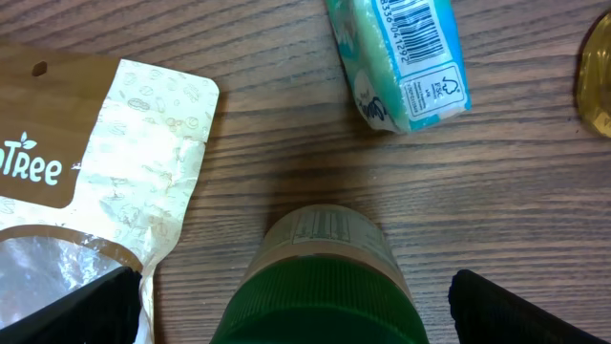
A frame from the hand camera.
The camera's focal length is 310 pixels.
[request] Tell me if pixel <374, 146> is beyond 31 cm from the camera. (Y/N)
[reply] N.
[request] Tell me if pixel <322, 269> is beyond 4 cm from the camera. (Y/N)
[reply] Y.
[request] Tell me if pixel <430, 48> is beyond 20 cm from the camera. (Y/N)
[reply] N.
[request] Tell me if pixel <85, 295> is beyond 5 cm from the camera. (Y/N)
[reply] Y.
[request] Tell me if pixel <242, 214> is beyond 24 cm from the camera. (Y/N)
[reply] N.
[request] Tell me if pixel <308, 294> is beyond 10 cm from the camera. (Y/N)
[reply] N.
